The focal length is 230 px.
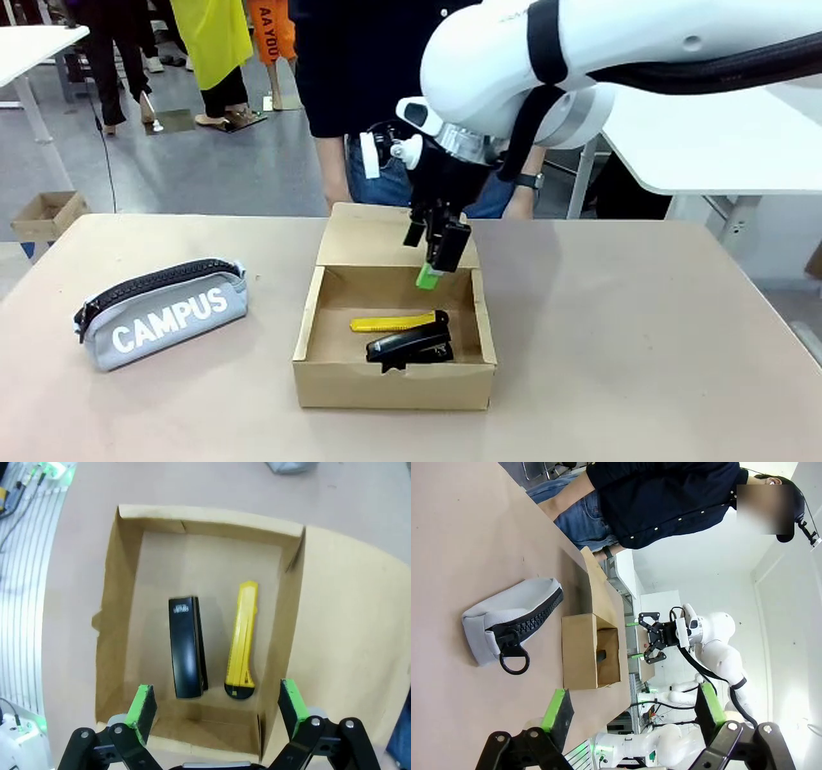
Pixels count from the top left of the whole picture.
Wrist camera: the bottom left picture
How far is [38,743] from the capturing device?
0.421 m

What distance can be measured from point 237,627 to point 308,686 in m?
0.107

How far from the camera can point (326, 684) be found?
19.3cm

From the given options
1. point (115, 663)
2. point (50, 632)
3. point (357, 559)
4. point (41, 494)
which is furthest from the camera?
point (41, 494)

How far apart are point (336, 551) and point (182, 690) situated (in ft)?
0.685

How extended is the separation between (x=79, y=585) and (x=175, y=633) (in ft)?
0.554

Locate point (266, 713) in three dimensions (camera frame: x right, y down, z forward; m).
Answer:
(0.066, 0.102, 0.227)

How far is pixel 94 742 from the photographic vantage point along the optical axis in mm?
83

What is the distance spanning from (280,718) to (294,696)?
98mm

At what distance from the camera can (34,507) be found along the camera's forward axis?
0.448 m

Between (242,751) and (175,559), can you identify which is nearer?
(242,751)

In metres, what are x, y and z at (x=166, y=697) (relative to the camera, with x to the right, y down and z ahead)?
(-0.051, 0.107, 0.290)

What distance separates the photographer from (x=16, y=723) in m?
0.419

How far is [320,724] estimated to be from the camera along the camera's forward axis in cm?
9.1

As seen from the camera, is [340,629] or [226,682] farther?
[226,682]

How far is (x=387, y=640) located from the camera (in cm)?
19.5

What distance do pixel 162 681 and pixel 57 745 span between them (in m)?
0.254

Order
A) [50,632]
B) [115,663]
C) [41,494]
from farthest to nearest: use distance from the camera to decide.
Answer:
[41,494]
[50,632]
[115,663]

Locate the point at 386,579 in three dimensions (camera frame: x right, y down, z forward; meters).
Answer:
(0.189, -0.039, 0.190)

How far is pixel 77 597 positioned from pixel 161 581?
5.11 inches

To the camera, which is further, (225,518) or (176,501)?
(176,501)

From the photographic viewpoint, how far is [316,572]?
190 millimetres

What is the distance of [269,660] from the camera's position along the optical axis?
0.266 meters
